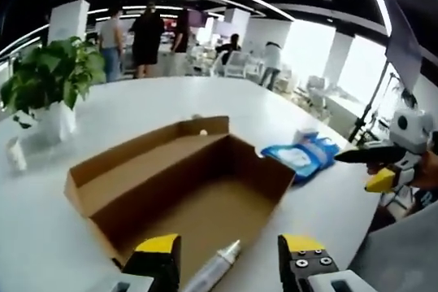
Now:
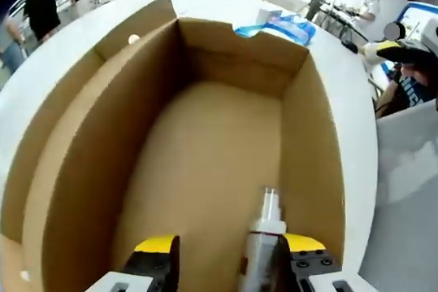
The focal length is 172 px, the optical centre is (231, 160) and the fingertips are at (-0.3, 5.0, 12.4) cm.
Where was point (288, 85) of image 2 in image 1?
[278, 195]
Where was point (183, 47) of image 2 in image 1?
[227, 151]
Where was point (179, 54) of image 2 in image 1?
[225, 154]
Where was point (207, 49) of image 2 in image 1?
[240, 157]
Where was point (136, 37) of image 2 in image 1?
[204, 133]
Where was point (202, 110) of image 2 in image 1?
[223, 192]
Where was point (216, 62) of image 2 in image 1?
[243, 167]
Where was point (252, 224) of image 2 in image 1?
[220, 253]
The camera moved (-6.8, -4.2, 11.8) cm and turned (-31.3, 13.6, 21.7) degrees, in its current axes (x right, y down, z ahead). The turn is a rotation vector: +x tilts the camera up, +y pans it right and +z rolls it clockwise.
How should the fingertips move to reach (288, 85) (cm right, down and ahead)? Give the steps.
Match in image 1: (278, 195)
Lens distortion: significant, but it mostly cancels in the depth
Without the rotation = (278, 195) rotated by (31.3, -13.6, -21.7) degrees = (229, 87)
Shift in x = 229 - 288 = -59 px
Pixels from centre = 229 - 231 = -2 px
Depth = (focal length * move right - pixels from centre * move ahead) / shift = (172 * (-6.8) - (-2) * 11.8) / (-59) = (-1169.6 - (-23.6)) / (-59) = -1146 / (-59) = 19.4 cm
Right of the camera ≈ 7.2 cm
Down from the camera ≈ -9.5 cm
From the fingertips = (right, down, depth) - fingertips = (7.2, -9.5, 19.4) - (-0.3, 5.0, 12.4) = (7.5, -14.5, 7.0) cm
Would the fingertips close on that exact spot? no
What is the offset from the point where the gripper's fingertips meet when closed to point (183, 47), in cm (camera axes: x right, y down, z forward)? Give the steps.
Match in image 1: (227, 151)
Lens distortion: too large to triangulate
Depth ≈ 16.6 cm
Right of the camera ≈ -5.7 cm
Down from the camera ≈ -13.4 cm
From the fingertips = (right, down, depth) - fingertips = (-5.7, -13.4, 16.6) - (-0.3, 5.0, 12.4) = (-5.4, -18.4, 4.2) cm
Would the fingertips close on that exact spot? no
